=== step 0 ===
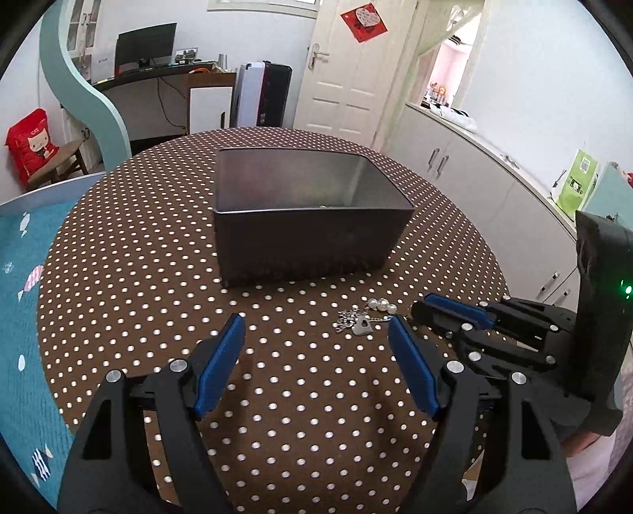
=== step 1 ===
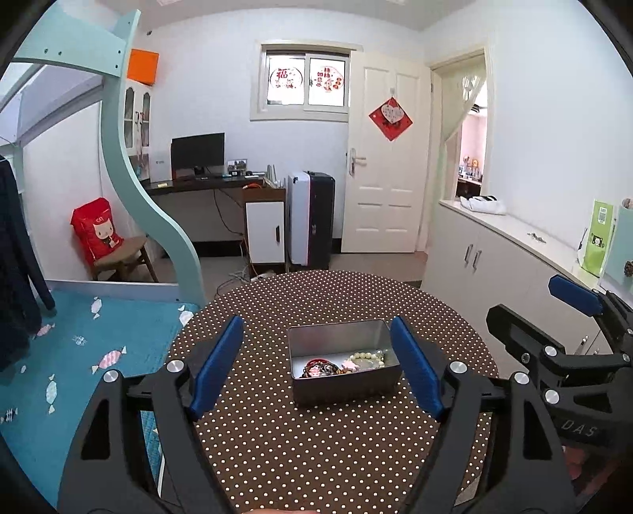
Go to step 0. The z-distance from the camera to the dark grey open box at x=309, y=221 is 5.7 inches.
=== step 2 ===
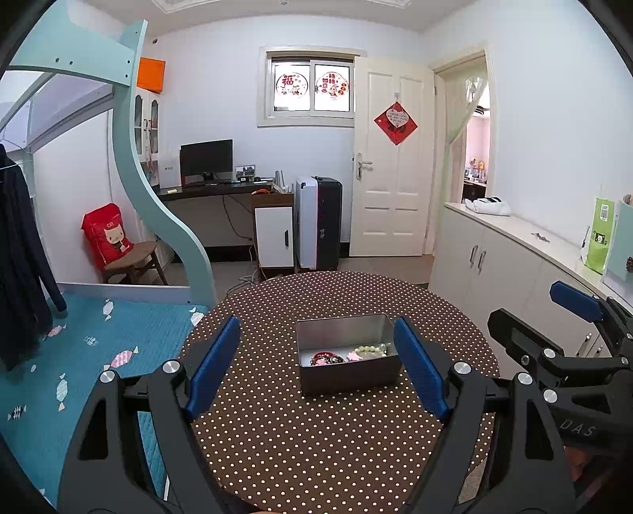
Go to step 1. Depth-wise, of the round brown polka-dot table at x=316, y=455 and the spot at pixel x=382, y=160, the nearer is the round brown polka-dot table at x=316, y=455.
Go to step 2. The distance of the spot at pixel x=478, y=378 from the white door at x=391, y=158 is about 92.4 inches.
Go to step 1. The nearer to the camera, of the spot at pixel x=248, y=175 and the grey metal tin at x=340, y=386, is the grey metal tin at x=340, y=386.
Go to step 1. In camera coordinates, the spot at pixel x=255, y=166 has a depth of 80.9 inches.
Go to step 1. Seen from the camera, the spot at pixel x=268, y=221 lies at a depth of 66.3 inches.
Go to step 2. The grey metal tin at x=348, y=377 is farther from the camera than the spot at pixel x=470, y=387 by 9.0 inches.
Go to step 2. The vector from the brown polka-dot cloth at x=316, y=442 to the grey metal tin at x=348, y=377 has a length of 3.9 inches.
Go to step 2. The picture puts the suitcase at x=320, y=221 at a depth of 75.0 inches.
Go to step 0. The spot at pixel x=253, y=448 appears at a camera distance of 3.9 inches.
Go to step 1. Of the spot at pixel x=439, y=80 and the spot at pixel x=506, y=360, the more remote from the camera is the spot at pixel x=439, y=80.
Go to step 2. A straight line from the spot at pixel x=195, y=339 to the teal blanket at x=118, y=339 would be 24.5 inches long.
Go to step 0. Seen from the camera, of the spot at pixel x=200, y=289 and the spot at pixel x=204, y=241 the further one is the spot at pixel x=204, y=241.
